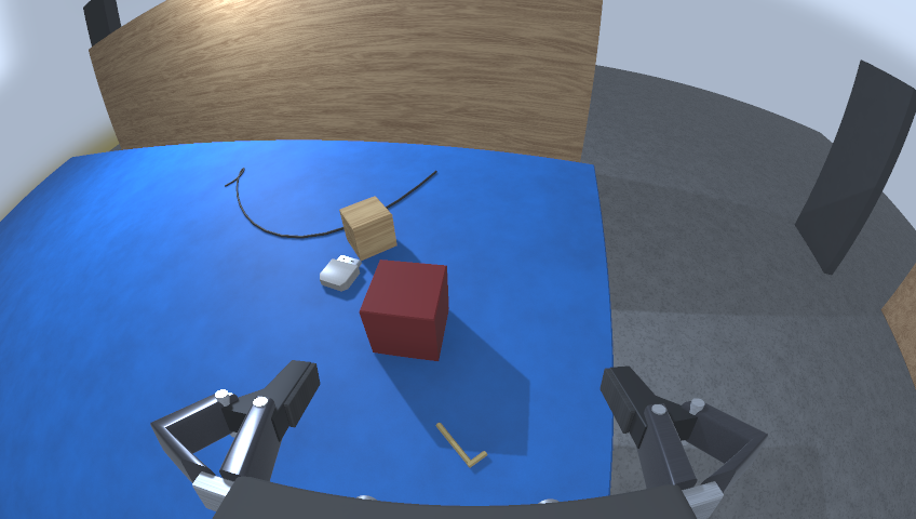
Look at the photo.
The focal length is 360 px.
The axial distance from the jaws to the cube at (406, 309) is 128 millimetres.
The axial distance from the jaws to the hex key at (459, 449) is 77 millimetres.
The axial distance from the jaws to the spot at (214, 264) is 245 millimetres.
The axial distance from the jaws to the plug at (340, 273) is 220 millimetres.
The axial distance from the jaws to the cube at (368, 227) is 240 millimetres.
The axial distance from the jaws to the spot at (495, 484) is 56 millimetres.
